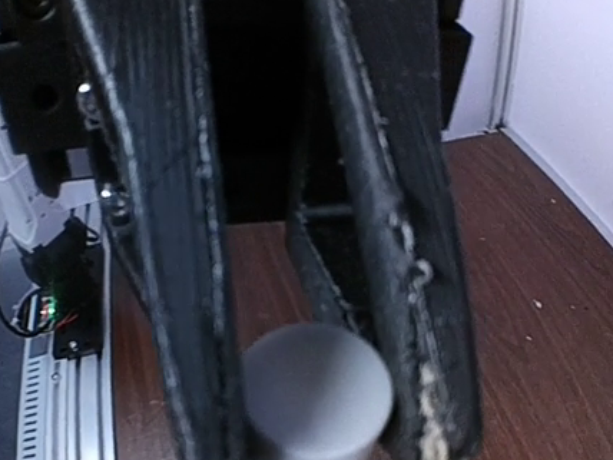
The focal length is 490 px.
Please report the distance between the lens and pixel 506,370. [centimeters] 49.5
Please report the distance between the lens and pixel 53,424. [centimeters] 47.8
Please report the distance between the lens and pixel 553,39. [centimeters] 67.1
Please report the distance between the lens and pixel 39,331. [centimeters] 56.3
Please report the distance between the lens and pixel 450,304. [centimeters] 4.2
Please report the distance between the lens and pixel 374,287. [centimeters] 4.9
